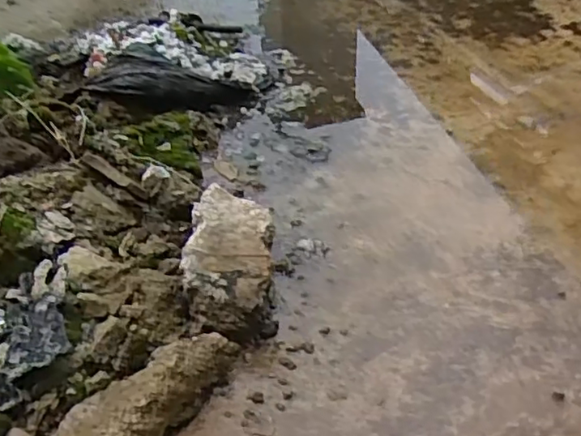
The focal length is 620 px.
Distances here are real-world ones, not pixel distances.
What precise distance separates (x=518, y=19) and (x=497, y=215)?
996 millimetres

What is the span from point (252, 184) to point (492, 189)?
1.587ft

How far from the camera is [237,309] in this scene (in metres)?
0.91

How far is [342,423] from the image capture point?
84.5 centimetres

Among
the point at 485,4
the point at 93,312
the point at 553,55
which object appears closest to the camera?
the point at 93,312

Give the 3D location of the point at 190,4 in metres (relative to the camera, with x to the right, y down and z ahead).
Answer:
(-0.332, -0.704, 2.083)

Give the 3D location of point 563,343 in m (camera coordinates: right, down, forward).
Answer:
(0.413, 0.190, 0.942)

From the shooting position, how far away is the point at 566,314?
98.0cm

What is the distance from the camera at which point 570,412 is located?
842 mm

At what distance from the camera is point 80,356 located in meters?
0.84

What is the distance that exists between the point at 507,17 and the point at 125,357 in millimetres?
1630

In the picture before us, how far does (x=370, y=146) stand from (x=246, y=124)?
0.968ft

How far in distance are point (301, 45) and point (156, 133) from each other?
25.66 inches

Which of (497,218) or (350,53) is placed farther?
(350,53)

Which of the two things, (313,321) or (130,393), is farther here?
(313,321)

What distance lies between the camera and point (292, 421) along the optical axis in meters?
0.85

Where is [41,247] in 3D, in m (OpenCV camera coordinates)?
(-0.373, 0.044, 0.924)

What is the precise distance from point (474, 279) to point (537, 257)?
0.12 metres

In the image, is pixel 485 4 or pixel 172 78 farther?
pixel 485 4

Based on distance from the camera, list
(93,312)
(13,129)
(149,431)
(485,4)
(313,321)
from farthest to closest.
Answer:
(485,4)
(13,129)
(313,321)
(93,312)
(149,431)

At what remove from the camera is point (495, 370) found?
0.91m

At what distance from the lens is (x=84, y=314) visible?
88.3 cm

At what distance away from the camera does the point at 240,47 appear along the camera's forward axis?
1.71 m
